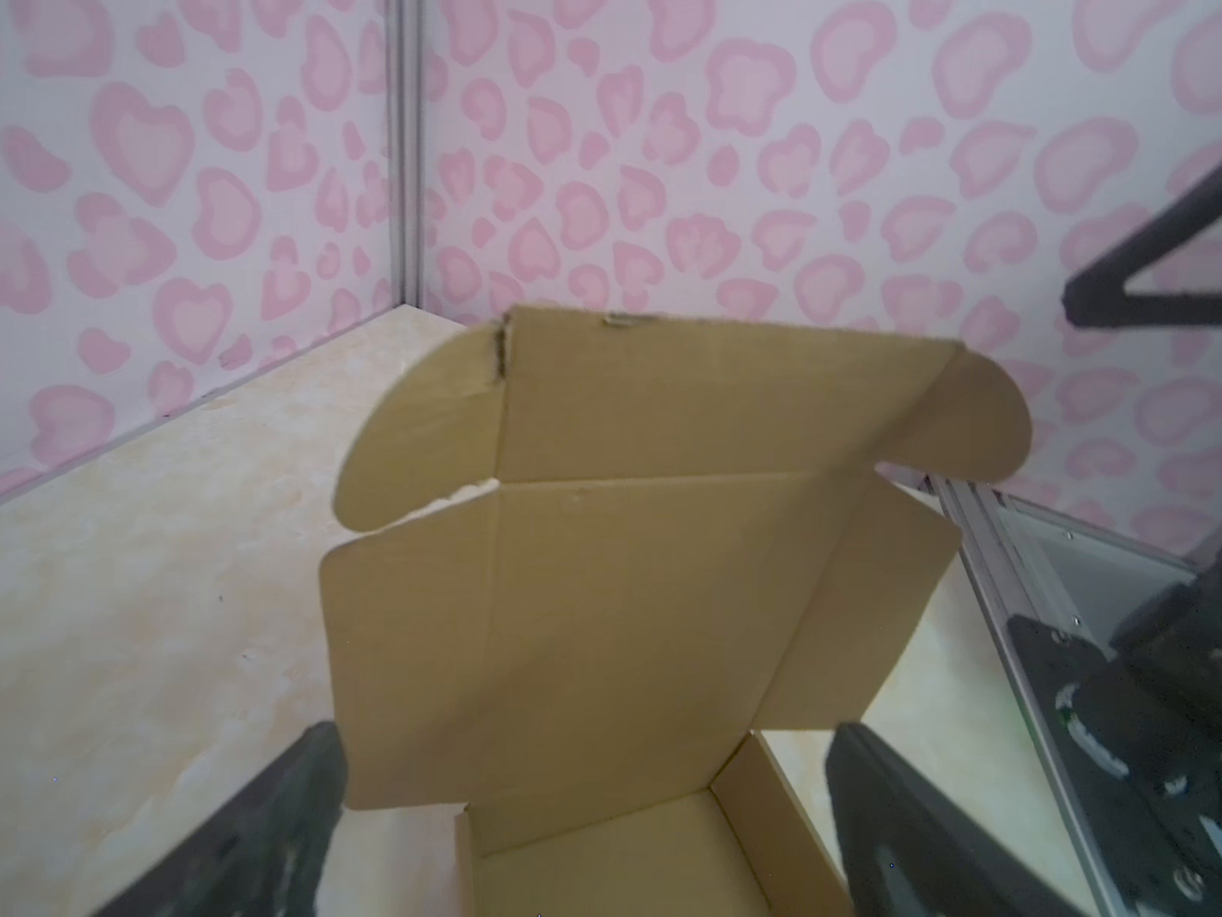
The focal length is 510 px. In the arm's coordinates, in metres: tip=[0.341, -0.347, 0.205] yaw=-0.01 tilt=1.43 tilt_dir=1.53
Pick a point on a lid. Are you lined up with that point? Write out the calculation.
Lid: pixel (625, 596)
Where the gripper would land if lowered vertically: below the picture
Error right in the picture ~ 0.024 m
Error up in the picture ~ 0.074 m
Picture right, in the arm's axes = (cos(yaw), sin(yaw)) = (cos(-0.01), sin(-0.01)) = (1.000, -0.010)
Picture up, in the arm's axes = (-sin(yaw), cos(yaw)) = (0.010, 1.000)
Move = error right * picture right + error up * picture up = 0.024 * (1.000, -0.010) + 0.074 * (0.010, 1.000) = (0.025, 0.074) m
New position = tip + move = (0.341, -0.347) + (0.025, 0.074) = (0.366, -0.273) m
Distance to move = sqrt(0.025**2 + 0.074**2) = 0.078 m
Lined up (within 0.02 m)? 0.078 >= 0.02, so no
